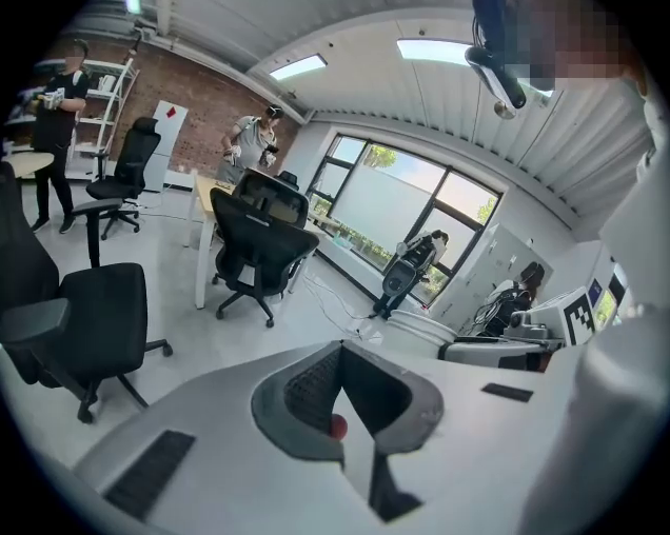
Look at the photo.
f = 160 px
> Depth reading at the black chair located at x=261, y=235 in feet? Reply in plain English.
The distance between the lens and the black chair located at x=261, y=235 is 2.1 feet.
> Can you tell how far pixel x=319, y=147 is from the camera in feet? Reply in plain English.
Pixel x=319, y=147 lies at roughly 9.9 feet from the camera.
> Pixel x=391, y=177 is how far from the camera in feet? Reply in plain English.
Relative to the camera, pixel x=391, y=177 sits at a depth of 8.5 feet.
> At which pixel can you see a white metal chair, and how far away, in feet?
I can't spot any white metal chair.
